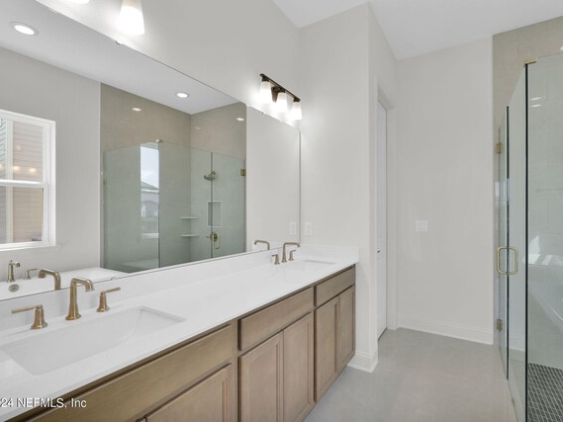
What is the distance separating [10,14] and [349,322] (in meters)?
2.45

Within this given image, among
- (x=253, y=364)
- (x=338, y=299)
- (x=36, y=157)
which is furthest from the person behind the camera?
(x=338, y=299)

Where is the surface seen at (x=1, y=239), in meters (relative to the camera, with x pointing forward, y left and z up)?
(1.01, 0.92, -0.09)

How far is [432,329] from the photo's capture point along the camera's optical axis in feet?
9.87

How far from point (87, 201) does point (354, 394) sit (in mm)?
1990

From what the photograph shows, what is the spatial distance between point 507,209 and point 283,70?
2.13 metres

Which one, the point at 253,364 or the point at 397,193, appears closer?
the point at 253,364

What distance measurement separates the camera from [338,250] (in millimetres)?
2436

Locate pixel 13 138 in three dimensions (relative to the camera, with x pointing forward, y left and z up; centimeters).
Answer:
(103, 90, 24)

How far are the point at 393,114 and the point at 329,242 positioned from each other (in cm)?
169

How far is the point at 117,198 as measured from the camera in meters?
1.34

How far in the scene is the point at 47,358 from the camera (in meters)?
0.97

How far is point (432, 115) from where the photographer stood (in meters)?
3.01

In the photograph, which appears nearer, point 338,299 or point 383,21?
point 338,299

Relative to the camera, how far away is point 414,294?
3122mm

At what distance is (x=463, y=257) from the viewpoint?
287cm

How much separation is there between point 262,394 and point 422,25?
3112mm

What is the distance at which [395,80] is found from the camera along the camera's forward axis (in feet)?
10.3

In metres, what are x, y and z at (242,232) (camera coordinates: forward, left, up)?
(2.11, 0.27, -0.15)

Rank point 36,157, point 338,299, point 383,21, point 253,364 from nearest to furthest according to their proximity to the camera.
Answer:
point 36,157
point 253,364
point 338,299
point 383,21

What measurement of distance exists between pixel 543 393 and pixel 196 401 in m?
1.78

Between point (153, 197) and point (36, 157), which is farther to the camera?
point (153, 197)

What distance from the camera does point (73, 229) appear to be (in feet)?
3.98
